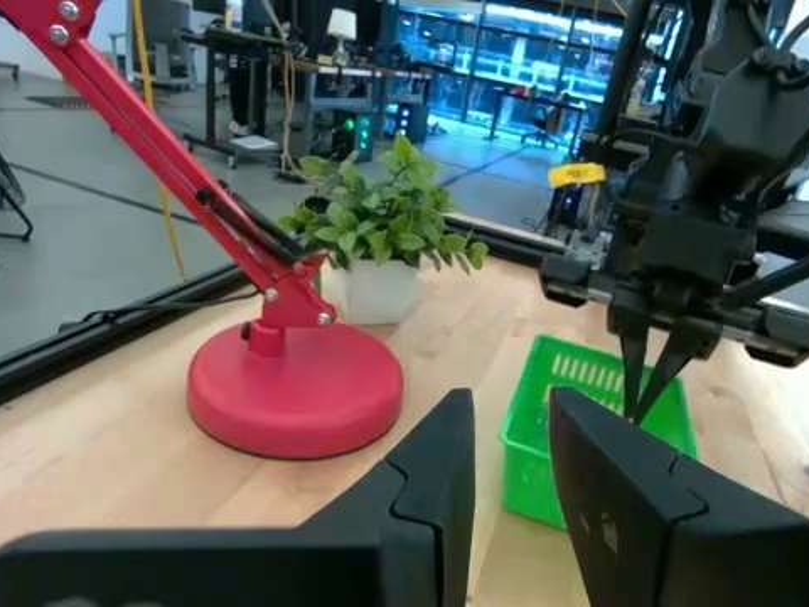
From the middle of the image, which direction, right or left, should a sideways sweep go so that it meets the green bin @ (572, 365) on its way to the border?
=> right
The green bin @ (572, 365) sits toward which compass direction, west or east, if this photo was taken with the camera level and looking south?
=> west
